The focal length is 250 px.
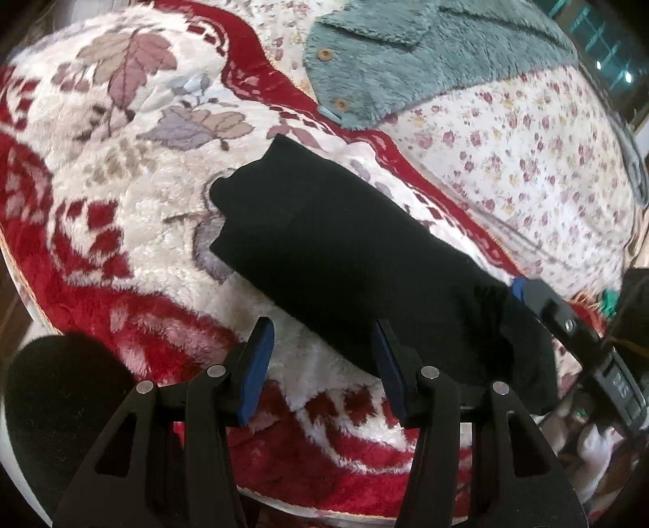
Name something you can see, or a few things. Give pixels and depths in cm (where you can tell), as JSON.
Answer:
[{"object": "teal fleece garment", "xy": [406, 61], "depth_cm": 31.8}, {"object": "flower-print quilt", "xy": [527, 154]}, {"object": "black pants", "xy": [345, 260]}, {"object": "red-and-white floral blanket", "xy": [122, 195], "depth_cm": 14.4}]

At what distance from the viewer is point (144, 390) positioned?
0.199 ft

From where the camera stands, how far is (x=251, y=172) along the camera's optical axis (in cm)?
14.2

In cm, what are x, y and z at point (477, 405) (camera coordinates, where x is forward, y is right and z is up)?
(6.2, 5.2, -4.6)

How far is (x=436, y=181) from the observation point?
0.42 metres

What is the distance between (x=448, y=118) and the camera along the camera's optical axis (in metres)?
0.36

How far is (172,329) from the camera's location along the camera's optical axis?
4.60 inches

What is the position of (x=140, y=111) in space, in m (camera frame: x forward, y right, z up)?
(0.200, -0.220, 0.188)

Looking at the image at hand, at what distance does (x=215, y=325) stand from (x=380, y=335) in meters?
0.09

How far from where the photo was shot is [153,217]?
0.482 feet

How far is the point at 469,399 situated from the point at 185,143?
27.9 centimetres

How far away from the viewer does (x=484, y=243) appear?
38.3 centimetres

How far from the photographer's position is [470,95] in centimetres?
34.0

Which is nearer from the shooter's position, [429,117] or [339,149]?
[339,149]

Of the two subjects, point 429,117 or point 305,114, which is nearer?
point 305,114

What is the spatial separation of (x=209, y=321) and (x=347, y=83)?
43.6cm

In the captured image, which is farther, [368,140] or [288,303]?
[368,140]

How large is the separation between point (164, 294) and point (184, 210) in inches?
2.68
